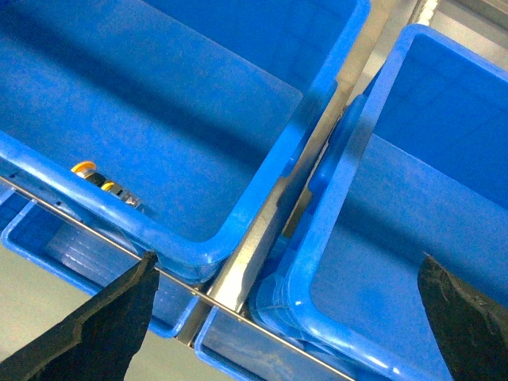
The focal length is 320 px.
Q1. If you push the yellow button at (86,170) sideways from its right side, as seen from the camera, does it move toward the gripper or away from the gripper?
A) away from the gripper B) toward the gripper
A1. A

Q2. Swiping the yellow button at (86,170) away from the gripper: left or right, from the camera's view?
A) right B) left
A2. B

